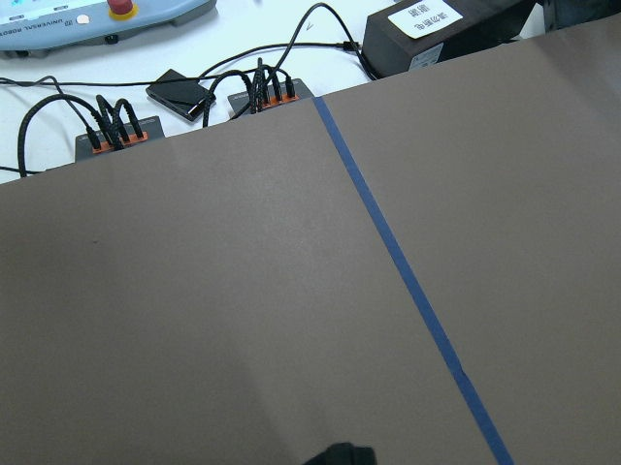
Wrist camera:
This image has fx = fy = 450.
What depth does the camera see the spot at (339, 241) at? Looks like 0.353m.
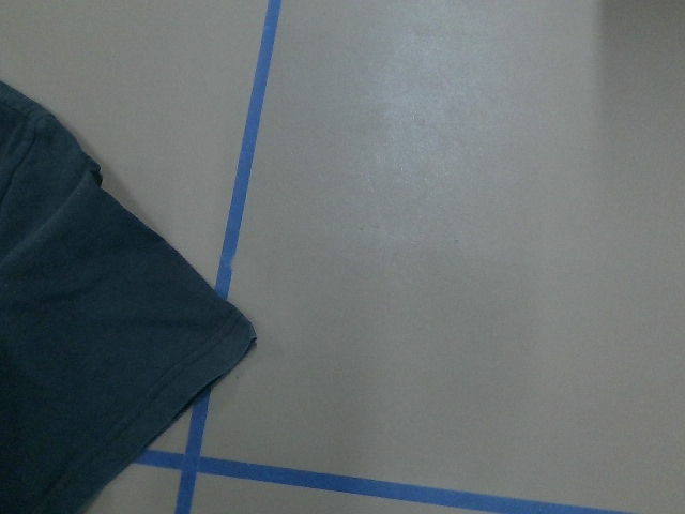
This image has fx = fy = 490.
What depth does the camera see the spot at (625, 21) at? Looks like 0.369m.
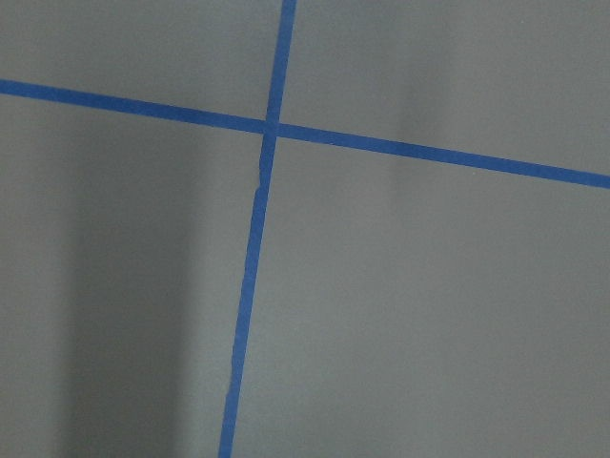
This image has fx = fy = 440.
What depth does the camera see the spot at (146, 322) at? Looks like 0.326m.
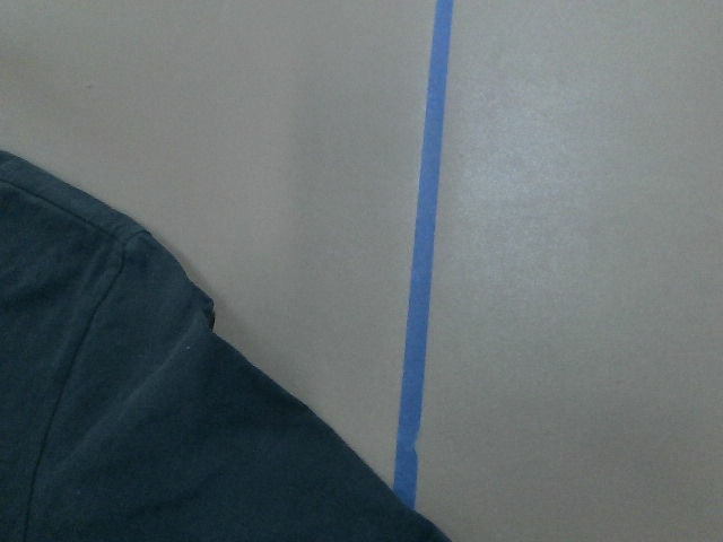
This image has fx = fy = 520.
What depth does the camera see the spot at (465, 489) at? Looks like 0.219m.
